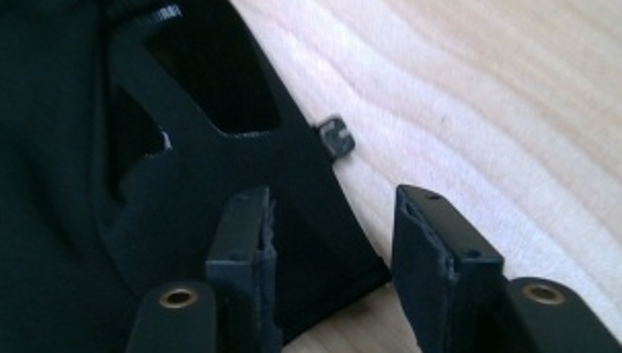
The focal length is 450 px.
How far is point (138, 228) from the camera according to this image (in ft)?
0.324

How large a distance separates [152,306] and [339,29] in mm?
104

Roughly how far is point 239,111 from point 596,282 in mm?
99

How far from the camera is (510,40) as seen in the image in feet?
0.444

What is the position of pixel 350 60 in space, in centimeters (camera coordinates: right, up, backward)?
(1.1, 3.4, -13.4)

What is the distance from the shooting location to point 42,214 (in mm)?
99

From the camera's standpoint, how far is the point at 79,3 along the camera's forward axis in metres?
0.135

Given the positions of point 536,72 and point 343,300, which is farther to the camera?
point 536,72

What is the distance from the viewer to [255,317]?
6.8 cm

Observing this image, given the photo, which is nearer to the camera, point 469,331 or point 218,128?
point 469,331

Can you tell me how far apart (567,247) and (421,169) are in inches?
1.63

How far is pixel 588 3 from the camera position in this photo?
0.456ft

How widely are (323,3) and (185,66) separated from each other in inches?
2.01

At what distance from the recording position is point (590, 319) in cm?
6.1

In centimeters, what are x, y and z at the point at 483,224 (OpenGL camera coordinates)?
(4.5, -1.3, -11.8)

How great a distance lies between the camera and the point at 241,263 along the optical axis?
0.066 metres

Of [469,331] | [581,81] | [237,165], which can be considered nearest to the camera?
[469,331]

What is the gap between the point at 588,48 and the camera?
0.134 meters

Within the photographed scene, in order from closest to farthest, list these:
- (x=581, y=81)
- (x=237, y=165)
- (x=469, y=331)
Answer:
(x=469, y=331) < (x=237, y=165) < (x=581, y=81)

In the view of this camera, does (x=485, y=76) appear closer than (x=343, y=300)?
No

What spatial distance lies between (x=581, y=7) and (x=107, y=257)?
0.493ft

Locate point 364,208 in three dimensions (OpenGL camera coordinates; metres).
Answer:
(0.014, -0.009, -0.120)

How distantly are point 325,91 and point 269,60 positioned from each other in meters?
0.020
